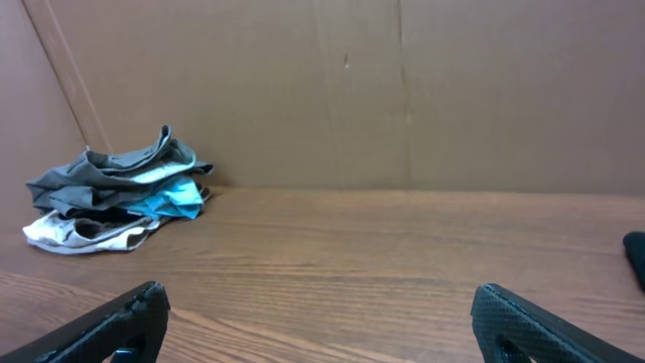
Between the surface at [47, 54] and the surface at [467, 193], the one closer to the camera is the surface at [467, 193].
Depth-wise, of the surface at [605, 140] and the surface at [246, 63], the nearer is the surface at [605, 140].
In this image, the depth of the surface at [79, 182] is roughly 0.54 meters.
